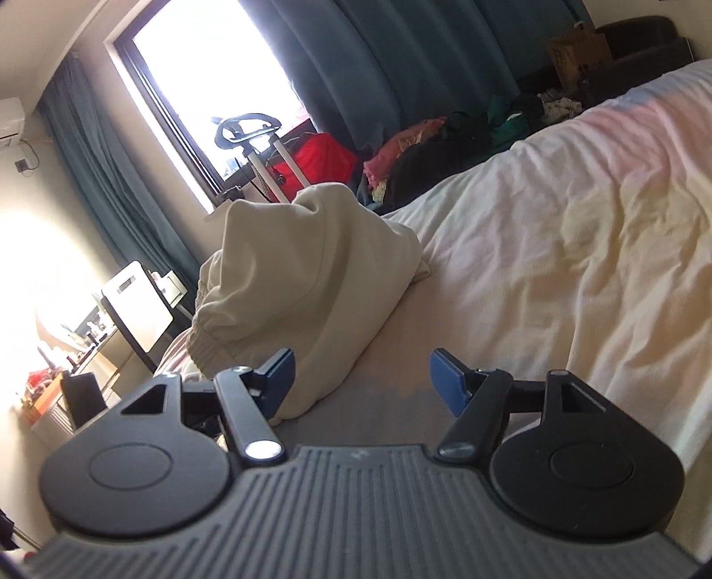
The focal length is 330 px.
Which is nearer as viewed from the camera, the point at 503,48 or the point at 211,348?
the point at 211,348

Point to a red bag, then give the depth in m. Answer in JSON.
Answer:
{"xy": [329, 153], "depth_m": 1.205}

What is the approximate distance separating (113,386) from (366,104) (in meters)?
1.710

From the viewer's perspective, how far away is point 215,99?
1516 mm

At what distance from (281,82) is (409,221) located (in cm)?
141.0

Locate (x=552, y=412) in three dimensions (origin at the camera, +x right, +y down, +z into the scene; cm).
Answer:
(4.4, 3.1, 6.3)

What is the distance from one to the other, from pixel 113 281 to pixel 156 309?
27.7 cm

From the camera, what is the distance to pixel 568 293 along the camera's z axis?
238 millimetres

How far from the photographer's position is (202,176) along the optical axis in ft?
5.570

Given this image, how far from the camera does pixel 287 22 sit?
115.3 cm

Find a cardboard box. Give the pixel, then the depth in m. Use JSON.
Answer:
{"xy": [576, 50], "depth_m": 0.915}

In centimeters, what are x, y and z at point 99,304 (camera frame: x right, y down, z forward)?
(-146.4, 15.2, 140.6)

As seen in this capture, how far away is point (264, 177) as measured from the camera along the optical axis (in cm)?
104.5

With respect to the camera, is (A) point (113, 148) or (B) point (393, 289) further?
(A) point (113, 148)

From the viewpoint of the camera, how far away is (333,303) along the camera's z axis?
1.014 ft

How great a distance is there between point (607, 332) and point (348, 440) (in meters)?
0.214

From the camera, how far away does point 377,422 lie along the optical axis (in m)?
0.241

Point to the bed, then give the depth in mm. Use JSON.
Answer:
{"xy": [556, 249], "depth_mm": 284}

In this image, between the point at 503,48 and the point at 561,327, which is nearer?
the point at 561,327

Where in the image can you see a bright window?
(213, 89)

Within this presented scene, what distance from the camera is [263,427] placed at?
6.6 centimetres
